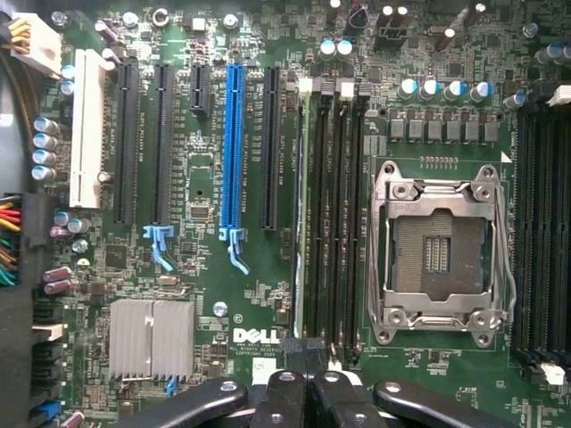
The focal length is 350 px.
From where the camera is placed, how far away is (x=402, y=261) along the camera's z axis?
196 millimetres

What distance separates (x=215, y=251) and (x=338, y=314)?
0.078 meters

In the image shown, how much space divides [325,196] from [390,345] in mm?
92

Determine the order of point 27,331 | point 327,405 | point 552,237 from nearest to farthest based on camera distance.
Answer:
1. point 327,405
2. point 27,331
3. point 552,237

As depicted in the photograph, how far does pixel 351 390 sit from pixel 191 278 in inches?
5.14

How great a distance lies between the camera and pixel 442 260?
196mm

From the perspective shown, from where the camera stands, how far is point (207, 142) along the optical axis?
0.201 m

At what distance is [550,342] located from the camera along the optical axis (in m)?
0.194

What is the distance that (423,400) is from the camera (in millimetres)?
86

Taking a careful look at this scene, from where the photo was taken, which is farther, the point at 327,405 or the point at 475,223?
the point at 475,223

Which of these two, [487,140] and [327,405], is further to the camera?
[487,140]

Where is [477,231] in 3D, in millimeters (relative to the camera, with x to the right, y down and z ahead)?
(108, 7, 195)

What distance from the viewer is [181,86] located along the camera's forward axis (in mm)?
202

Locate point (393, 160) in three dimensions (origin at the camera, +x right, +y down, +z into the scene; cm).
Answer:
(6.1, -3.3, 19.9)

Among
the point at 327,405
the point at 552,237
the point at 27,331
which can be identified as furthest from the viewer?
the point at 552,237

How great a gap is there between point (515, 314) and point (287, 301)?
127 millimetres

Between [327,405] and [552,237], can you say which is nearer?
[327,405]

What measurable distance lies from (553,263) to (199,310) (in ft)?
0.661

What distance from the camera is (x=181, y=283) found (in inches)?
7.75

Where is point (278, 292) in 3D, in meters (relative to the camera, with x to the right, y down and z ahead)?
(-0.003, 0.043, 0.200)

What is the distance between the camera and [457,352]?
198 mm

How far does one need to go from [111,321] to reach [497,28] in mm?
272

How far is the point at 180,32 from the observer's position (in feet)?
0.663
